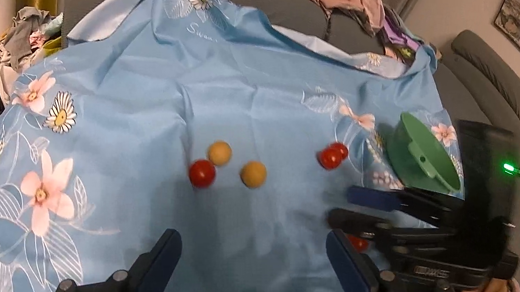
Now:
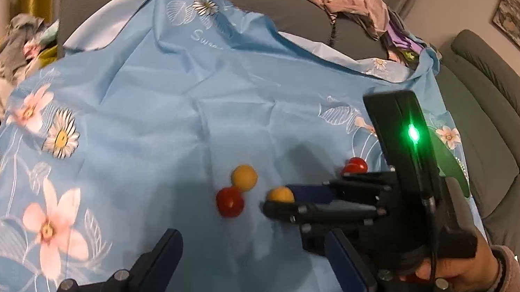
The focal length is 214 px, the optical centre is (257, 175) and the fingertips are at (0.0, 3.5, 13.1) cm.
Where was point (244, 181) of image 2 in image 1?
[219, 156]
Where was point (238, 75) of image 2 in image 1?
[226, 64]
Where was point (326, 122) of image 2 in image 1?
[310, 109]
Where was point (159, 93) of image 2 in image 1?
[151, 78]
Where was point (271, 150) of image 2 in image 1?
[250, 132]
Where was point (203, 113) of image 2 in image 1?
[187, 96]
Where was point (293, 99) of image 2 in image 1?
[278, 87]
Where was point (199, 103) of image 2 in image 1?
[184, 87]
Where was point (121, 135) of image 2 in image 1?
[113, 114]
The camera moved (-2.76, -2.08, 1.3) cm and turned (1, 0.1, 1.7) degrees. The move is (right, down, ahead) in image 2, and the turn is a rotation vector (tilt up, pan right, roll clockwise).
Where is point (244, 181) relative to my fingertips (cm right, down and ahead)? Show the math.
In image 1: (219, 156)
Lens distortion: small
Without the rotation = (219, 156) rotated by (-1, -0.1, -1.7) degrees = (218, 161)
Parallax in x = 218 - 244 = -26 px
Pixels from centre = 218 - 257 = -39 px
Depth = (focal length × move right - pixels from centre × move ahead) / parallax = (214 × (-2.76) - (-39) × 1.3) / (-26) = (-590.64 - (-50.7)) / (-26) = -539.94 / (-26) = 20.8 cm
Right of the camera = (x - centre x) × depth / focal length = (244 - 257) × 20.8 / 214 = -1.3 cm
Down from the camera = (y - centre y) × depth / focal length = (181 - 175) × 20.8 / 214 = 0.6 cm
Offset = (right, down, depth) - fingertips = (-1.3, 0.6, 20.8) - (0.0, 3.5, 13.1) = (-1.3, -2.9, 7.7) cm
Would closing now pinch that exact spot? no
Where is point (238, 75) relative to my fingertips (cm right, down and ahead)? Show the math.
In image 1: (226, 64)
Lens distortion: too large to triangulate
Depth ≈ 29.9 cm
Right of the camera ≈ -2.9 cm
Down from the camera ≈ -15.2 cm
Offset = (right, down, depth) - fingertips = (-2.9, -15.2, 29.9) - (0.0, 3.5, 13.1) = (-2.9, -18.7, 16.8) cm
Would closing now pinch that exact spot? no
